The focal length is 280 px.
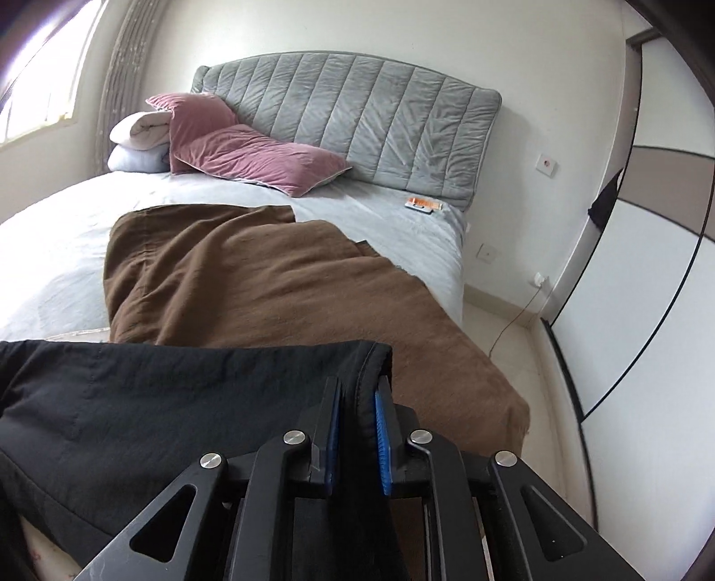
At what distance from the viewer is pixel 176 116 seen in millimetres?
752

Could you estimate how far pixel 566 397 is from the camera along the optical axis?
0.822 m

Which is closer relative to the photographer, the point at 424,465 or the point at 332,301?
the point at 424,465

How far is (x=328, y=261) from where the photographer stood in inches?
13.55

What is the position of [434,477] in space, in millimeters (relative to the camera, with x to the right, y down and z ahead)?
(20, 43, 61)

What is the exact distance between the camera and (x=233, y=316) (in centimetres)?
23.2

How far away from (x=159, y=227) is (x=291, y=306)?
0.272 metres

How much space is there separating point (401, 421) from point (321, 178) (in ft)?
3.016

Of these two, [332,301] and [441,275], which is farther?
[441,275]

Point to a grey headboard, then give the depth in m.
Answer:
(380, 121), 0.923 m

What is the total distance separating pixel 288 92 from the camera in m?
0.950

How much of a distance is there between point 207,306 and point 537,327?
1.465 m

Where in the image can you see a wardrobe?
[626,291]

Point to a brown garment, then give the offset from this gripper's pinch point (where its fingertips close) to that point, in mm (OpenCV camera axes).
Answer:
[268,304], offset (-87, -45, 129)

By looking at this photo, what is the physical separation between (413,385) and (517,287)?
1.283 meters

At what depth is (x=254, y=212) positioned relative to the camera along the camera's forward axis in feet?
1.487

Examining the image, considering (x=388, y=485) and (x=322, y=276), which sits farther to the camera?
(x=322, y=276)

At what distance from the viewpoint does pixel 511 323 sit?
51.04 inches

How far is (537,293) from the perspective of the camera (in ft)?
3.957

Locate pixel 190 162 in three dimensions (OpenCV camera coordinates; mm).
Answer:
(-654, -590, 813)
